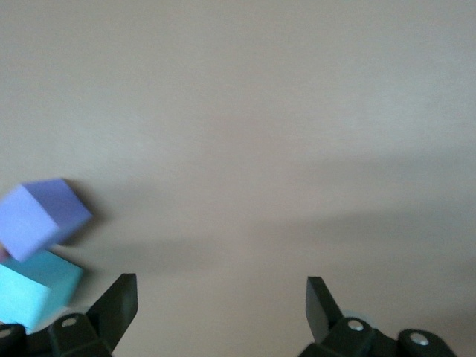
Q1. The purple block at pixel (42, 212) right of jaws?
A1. No

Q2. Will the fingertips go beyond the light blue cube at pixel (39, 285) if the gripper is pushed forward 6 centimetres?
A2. No

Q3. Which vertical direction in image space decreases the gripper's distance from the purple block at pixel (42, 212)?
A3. up

